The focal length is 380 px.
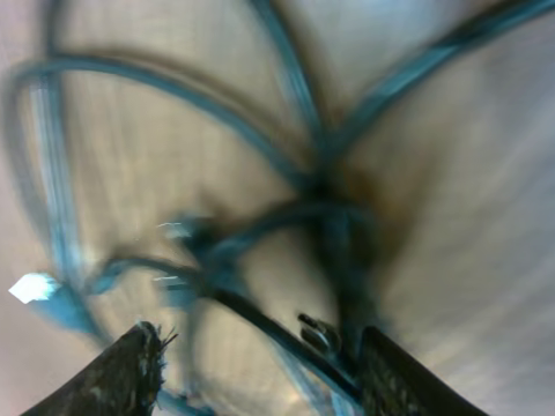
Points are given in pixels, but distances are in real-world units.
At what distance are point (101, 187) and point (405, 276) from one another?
0.386 feet

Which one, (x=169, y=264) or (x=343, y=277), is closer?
(x=343, y=277)

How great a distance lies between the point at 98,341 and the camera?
0.242 m

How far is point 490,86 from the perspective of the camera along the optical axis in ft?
0.238

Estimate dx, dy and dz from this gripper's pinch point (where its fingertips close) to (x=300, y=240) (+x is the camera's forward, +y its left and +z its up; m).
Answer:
(0.018, -0.010, 0.025)

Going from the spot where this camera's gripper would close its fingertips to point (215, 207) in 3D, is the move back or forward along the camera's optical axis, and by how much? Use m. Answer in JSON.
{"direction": "forward", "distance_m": 0.029}

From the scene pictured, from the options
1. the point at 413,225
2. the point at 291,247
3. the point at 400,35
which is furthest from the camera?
the point at 291,247

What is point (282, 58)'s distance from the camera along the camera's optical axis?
0.087m

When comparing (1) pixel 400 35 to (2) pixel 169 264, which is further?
(2) pixel 169 264

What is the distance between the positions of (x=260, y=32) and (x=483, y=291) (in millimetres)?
85

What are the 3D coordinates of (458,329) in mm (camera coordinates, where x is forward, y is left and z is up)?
(107, -51, -34)

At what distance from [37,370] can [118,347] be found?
1.240ft

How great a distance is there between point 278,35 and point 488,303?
0.279ft

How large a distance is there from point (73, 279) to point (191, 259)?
106 millimetres

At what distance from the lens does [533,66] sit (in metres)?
0.068

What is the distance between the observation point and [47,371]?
0.349 m

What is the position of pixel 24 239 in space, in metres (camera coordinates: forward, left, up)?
(0.210, 0.146, -0.018)

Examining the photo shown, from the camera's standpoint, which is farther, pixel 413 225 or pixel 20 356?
pixel 20 356

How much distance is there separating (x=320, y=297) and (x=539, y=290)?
0.192 ft

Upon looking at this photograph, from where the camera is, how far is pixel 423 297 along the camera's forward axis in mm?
106

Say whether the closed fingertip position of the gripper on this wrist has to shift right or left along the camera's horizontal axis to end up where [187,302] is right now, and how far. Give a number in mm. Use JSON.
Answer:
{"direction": "left", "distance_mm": 36}

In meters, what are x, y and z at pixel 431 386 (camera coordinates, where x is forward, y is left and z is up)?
(0.064, -0.026, -0.030)

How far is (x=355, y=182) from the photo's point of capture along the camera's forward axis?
0.096 m

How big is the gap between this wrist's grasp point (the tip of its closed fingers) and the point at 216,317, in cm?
6.7

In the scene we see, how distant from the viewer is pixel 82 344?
0.857 ft

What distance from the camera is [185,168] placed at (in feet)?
0.395

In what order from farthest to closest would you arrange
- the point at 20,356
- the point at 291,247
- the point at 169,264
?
the point at 20,356, the point at 169,264, the point at 291,247
